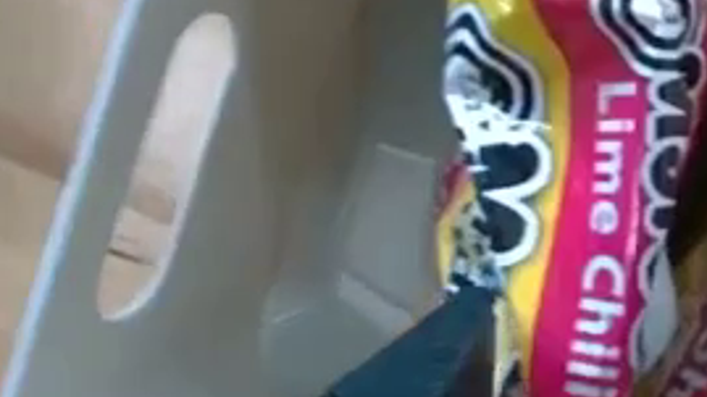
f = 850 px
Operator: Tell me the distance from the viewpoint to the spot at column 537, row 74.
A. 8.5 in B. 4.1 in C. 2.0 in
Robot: B. 4.1 in
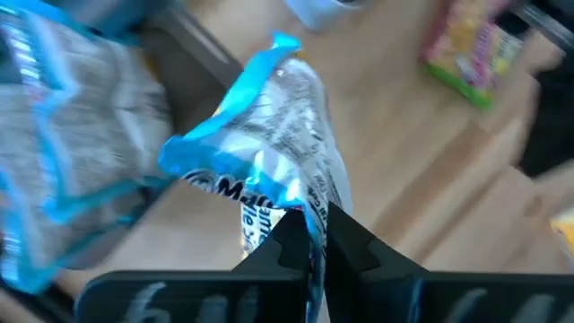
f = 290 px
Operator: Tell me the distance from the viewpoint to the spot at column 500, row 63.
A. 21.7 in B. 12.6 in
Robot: B. 12.6 in
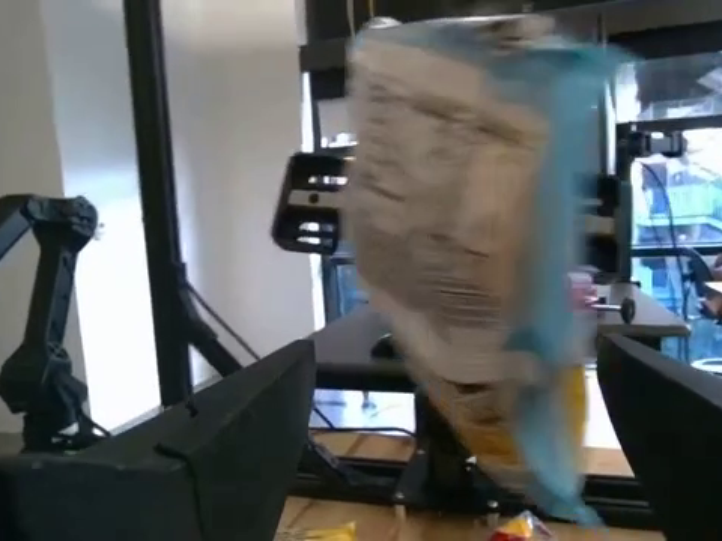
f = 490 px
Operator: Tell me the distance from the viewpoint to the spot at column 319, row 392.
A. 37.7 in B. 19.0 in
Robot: A. 37.7 in
